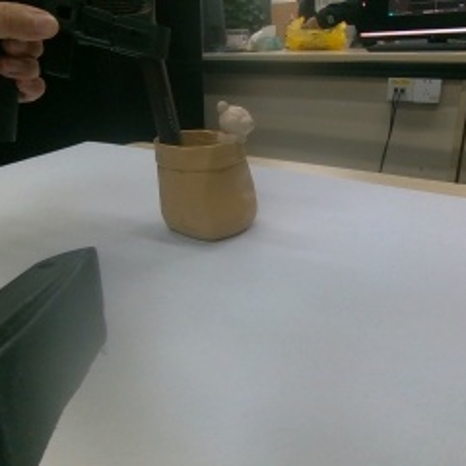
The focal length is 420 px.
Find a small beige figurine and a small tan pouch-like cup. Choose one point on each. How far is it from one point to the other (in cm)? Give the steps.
Small beige figurine: pixel (237, 123), depth ≈ 33.1 cm
Small tan pouch-like cup: pixel (204, 179), depth ≈ 32.7 cm
Offset in the image plane ≈ 5.1 cm
Depth offset = 33.1 - 32.7 = 0.4 cm
Distance = √(offset in the image plane² + depth offset²) = √(5.1² + 0.4²) = 5.1 cm
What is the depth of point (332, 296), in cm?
27.0
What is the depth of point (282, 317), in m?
0.253
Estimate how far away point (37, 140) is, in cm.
110.9
